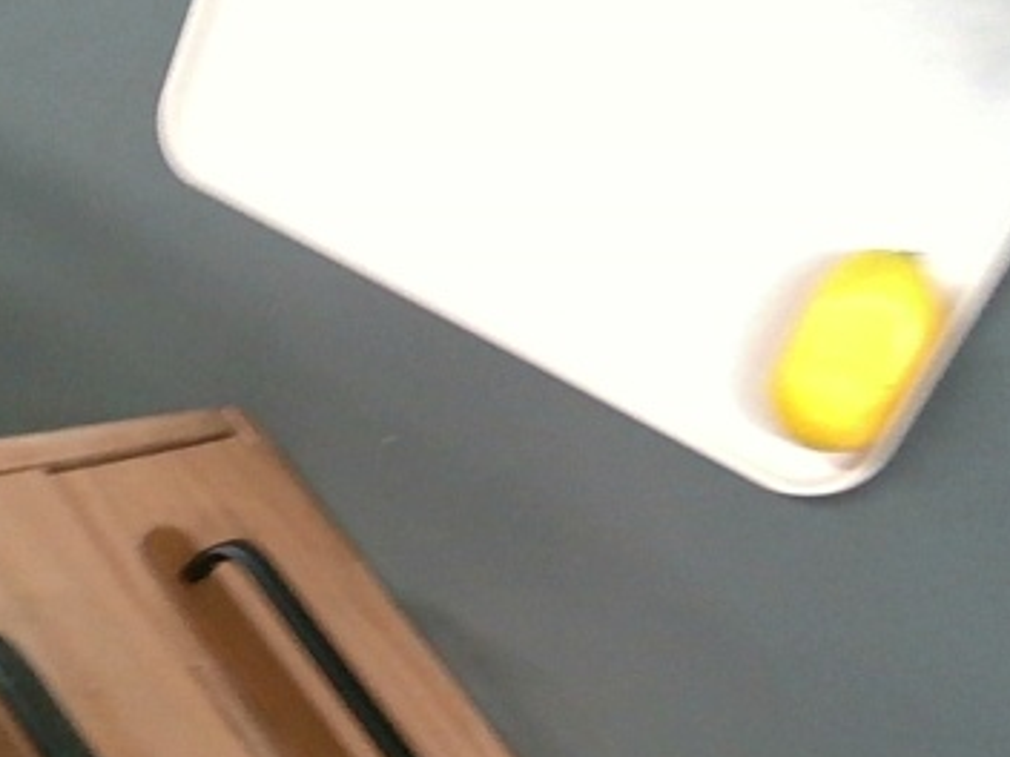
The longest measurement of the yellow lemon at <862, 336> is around 7.8 cm.
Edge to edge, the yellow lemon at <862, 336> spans 4.8 cm.
